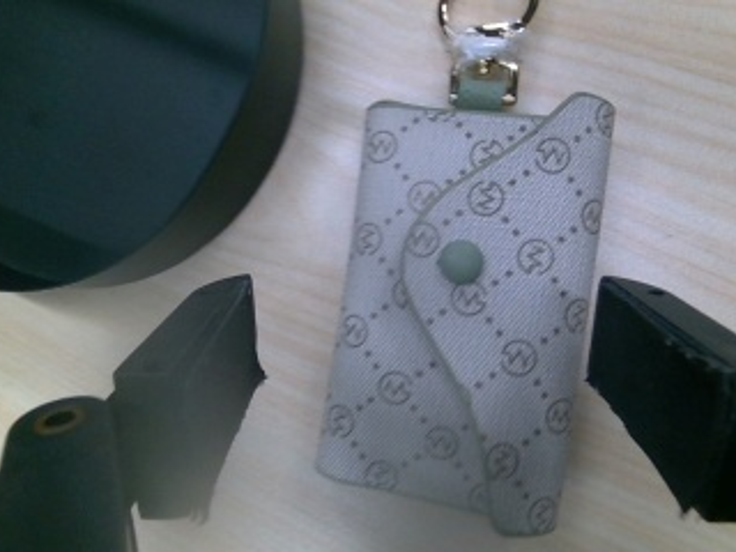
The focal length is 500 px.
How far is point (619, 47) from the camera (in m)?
0.138
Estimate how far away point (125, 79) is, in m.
0.161
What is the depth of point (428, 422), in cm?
12.6
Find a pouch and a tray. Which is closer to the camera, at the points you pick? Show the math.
Pouch: pixel (468, 334), depth ≈ 11.8 cm
Tray: pixel (65, 139), depth ≈ 16.5 cm
Depths: 11.8 < 16.5
Closer to the camera: pouch
